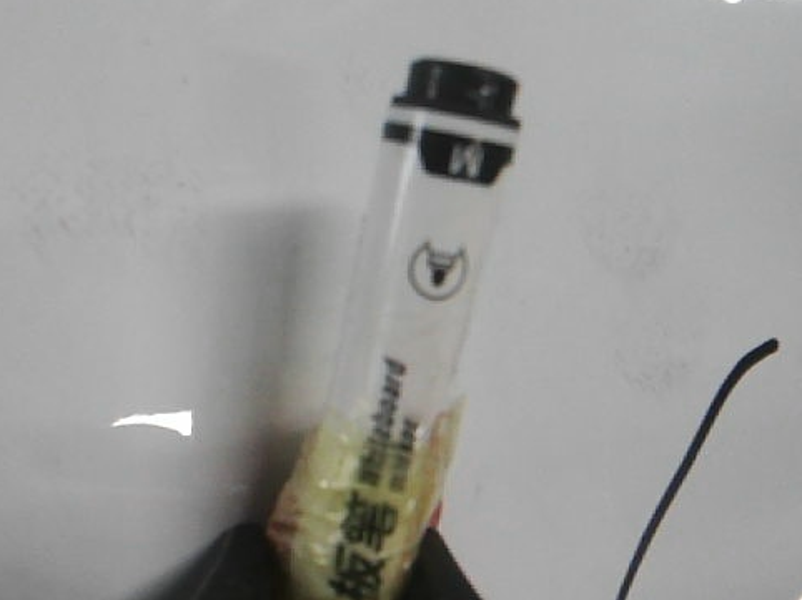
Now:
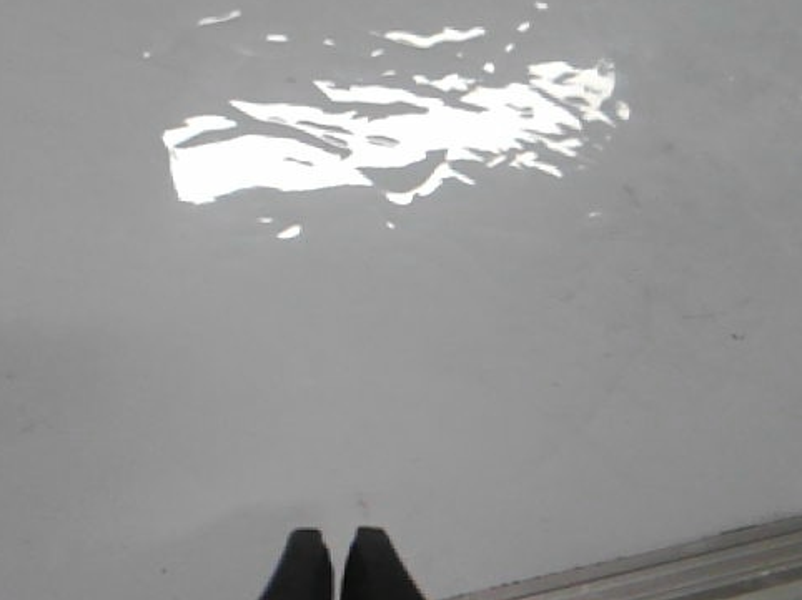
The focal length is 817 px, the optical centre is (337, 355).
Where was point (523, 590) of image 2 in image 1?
out of view
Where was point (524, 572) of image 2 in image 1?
out of view
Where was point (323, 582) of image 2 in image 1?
on the gripper
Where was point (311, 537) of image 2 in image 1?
on the gripper
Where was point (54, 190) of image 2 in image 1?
out of view
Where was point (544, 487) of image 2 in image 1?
out of view
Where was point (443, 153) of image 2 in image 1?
out of view
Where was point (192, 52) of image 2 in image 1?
out of view
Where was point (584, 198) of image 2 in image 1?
out of view
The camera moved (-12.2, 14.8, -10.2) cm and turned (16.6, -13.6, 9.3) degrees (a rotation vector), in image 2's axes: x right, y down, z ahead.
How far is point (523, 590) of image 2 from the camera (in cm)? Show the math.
In image 1: out of view, so can't triangulate
Depth by eye ~ 15.3 cm
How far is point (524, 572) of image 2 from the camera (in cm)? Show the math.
In image 1: out of view, so can't triangulate
Depth by eye ~ 15.5 cm
